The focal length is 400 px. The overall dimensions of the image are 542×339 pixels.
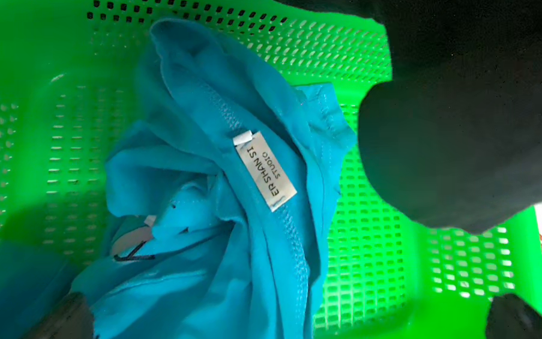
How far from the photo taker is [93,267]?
22.5cm

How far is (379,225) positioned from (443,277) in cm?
6.4

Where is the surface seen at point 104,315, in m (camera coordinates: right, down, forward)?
(-0.073, 0.059, 0.197)

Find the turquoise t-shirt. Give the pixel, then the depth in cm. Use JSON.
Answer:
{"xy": [225, 233], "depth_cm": 22.3}

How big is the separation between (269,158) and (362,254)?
16.9cm

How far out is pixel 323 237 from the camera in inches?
9.25

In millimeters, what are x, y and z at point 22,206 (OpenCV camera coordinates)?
(-150, 19, 258)

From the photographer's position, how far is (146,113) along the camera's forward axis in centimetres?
23.4

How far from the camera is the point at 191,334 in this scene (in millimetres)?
205

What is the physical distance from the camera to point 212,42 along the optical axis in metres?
0.226

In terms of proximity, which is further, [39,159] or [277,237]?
[39,159]

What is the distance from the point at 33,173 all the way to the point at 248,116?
143 mm

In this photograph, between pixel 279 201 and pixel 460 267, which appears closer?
pixel 279 201

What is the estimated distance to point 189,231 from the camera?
0.726 ft

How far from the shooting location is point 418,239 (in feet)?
1.216

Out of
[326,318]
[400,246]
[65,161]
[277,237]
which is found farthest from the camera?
[400,246]

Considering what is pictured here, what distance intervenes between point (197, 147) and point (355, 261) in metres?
0.194

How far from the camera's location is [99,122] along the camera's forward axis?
28.1 centimetres
